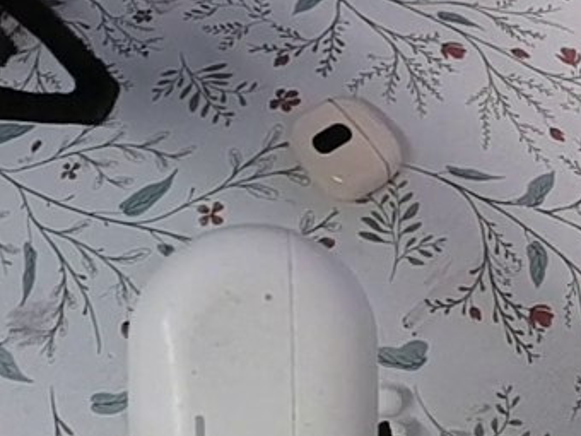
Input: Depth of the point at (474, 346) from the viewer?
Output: It's 237 mm away.
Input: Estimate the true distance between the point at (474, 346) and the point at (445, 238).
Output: 53 mm or so.
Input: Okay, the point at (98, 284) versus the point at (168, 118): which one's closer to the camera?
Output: It looks like the point at (98, 284) is nearer.
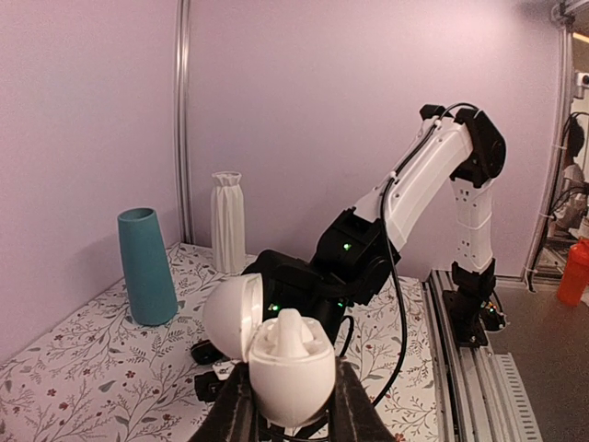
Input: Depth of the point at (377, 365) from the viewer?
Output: It's 471 mm away.
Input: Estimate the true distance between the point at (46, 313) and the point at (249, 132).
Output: 657 mm or so.
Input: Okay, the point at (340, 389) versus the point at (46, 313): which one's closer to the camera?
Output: It looks like the point at (340, 389) is nearer.
